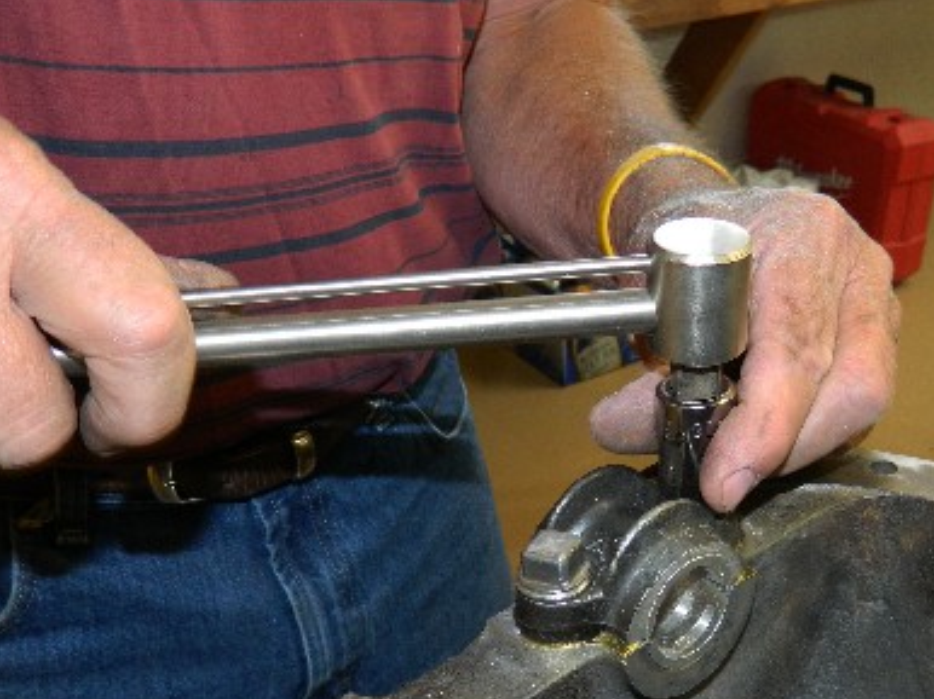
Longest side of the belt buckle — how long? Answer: The real-world length of the belt buckle comes to approximately 6.7 centimeters.
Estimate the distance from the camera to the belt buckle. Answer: The belt buckle lies at roughly 72.8 centimeters from the camera.
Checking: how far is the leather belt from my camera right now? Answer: Along the camera's viewing axis, the leather belt is 69.9 centimeters out.
